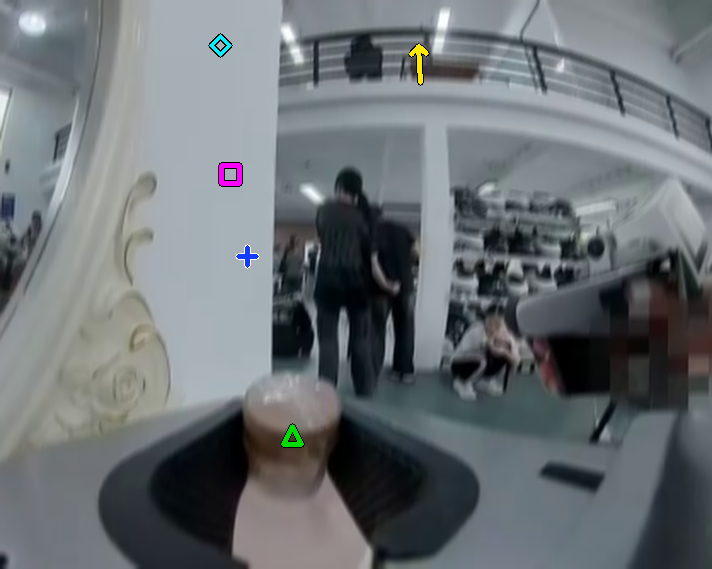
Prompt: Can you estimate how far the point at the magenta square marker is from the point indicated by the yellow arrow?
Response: About 337 centimetres

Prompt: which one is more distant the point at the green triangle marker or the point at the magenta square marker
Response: The point at the magenta square marker

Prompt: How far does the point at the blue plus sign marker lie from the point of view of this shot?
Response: About 55 centimetres

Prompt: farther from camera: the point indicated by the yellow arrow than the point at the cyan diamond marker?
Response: Yes

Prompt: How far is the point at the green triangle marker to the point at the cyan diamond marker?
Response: About 59 centimetres

